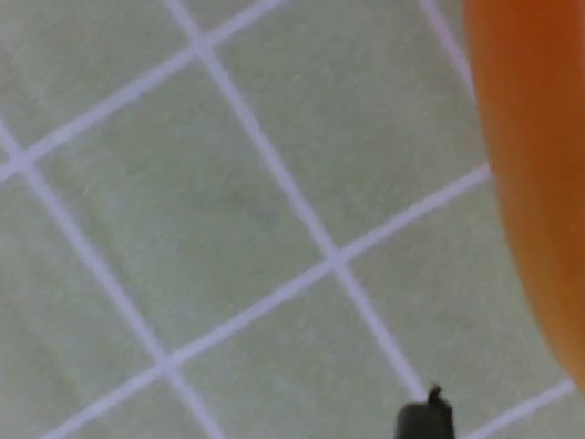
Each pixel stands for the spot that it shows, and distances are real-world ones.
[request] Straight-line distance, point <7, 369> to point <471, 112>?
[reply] 4.1 inches.
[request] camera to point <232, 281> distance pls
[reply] 7.8 inches.
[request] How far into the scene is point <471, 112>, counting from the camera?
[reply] 7.6 inches.
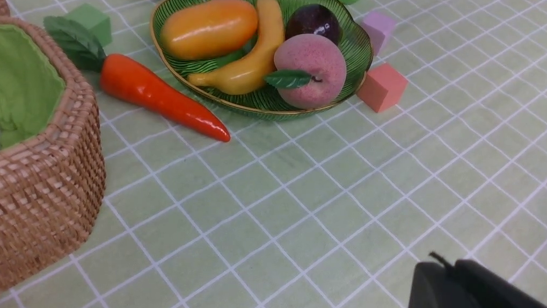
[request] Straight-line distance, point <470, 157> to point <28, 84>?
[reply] 17.9 inches.
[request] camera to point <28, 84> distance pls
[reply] 15.0 inches.
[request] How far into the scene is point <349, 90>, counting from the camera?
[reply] 21.2 inches.
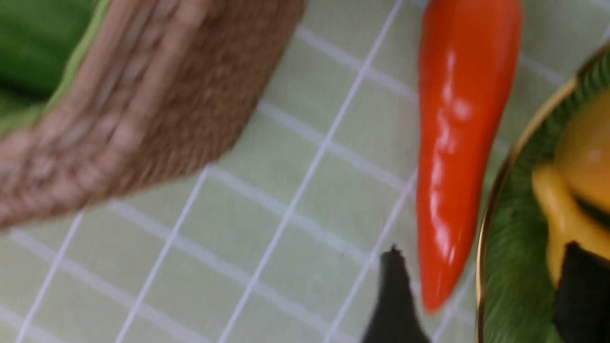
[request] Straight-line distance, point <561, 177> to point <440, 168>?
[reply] 2.2 inches.
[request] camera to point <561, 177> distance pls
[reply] 7.8 inches.
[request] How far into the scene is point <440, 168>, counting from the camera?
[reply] 7.8 inches.
